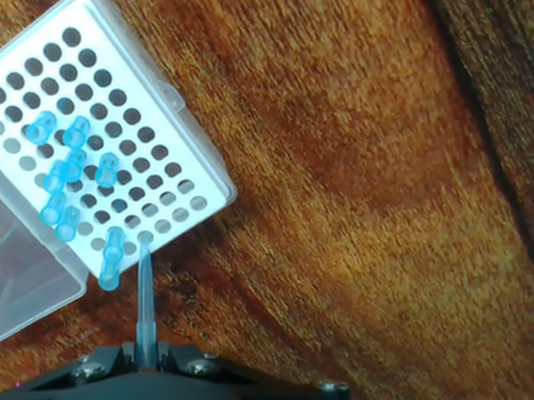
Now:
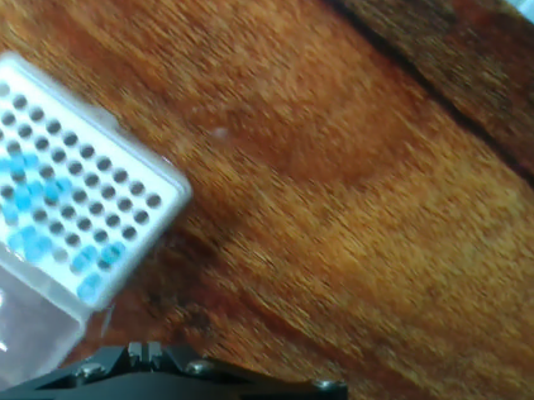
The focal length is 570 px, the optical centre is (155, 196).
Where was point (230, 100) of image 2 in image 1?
[295, 91]
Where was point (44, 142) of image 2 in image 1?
[102, 111]
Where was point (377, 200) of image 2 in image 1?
[392, 228]
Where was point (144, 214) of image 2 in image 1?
[185, 213]
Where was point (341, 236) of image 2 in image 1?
[345, 249]
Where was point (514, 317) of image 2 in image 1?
[459, 351]
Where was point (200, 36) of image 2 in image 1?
[290, 10]
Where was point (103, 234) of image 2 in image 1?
[134, 217]
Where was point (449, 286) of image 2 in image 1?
[419, 315]
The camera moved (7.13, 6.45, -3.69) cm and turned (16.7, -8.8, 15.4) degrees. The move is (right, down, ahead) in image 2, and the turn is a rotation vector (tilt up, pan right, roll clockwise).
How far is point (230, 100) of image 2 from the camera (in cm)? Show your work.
In image 1: (295, 91)
Lens distortion: small
Corrected for the turn = (295, 91) rotated by (-16.7, 8.8, -15.4) degrees = (376, 209)
Parallax in x = 376 - 230 = 146 px
Pixels from centre = 376 - 155 = 221 px
Depth = (focal length * move right - pixels from centre * move ahead) / parallax = (570 * 7.13 - 221 * (-3.69)) / 146 = (4064.1 - (-815.49)) / 146 = 4879.59 / 146 = 33.4 cm
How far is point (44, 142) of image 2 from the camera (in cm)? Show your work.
In image 1: (102, 111)
Lens distortion: small
Corrected for the turn = (102, 111) rotated by (-16.7, 8.8, -15.4) degrees = (191, 282)
Parallax in x = 191 - 44 = 147 px
Pixels from centre = 191 - 155 = 36 px
Depth = (focal length * move right - pixels from centre * move ahead) / parallax = (570 * 7.13 - 36 * (-3.69)) / 147 = (4064.1 - (-132.84)) / 147 = 4196.94 / 147 = 28.6 cm
